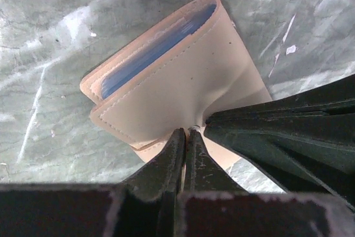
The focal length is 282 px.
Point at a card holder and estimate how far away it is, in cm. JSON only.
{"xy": [186, 74], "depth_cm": 12.8}
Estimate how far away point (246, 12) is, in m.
0.144
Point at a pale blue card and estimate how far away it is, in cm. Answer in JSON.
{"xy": [156, 50], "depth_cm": 12.5}
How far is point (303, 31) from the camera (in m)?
0.167
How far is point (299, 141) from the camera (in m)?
0.116
